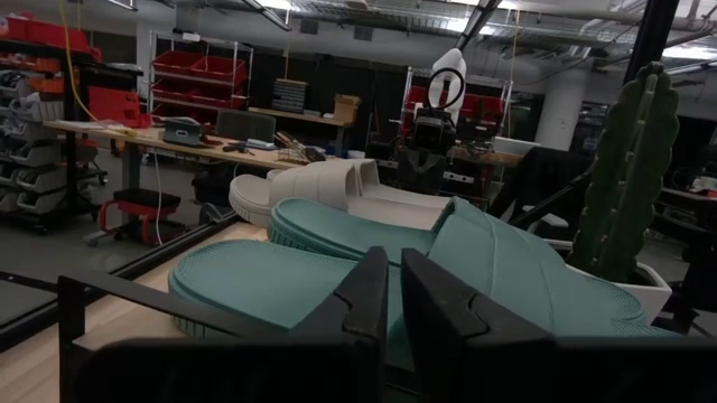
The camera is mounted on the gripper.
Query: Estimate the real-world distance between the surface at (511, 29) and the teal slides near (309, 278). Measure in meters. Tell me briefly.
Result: Around 5.599 meters.
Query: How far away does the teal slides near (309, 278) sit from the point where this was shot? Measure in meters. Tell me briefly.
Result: Maybe 0.189 meters.
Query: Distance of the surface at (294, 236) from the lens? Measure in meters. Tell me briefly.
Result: Roughly 0.238 meters.
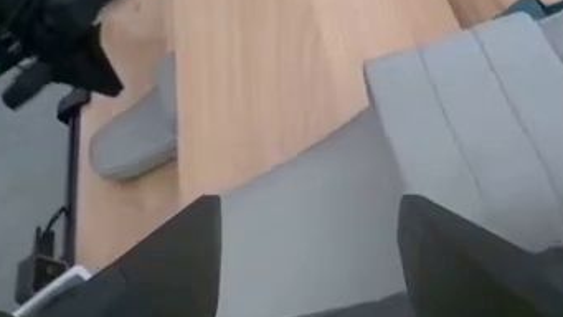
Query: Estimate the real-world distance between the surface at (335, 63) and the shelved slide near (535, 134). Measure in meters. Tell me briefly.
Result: Around 0.154 meters.
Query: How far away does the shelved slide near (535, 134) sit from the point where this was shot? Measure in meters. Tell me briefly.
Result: Maybe 0.189 meters.
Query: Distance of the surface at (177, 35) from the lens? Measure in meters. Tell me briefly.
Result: Roughly 0.418 meters.
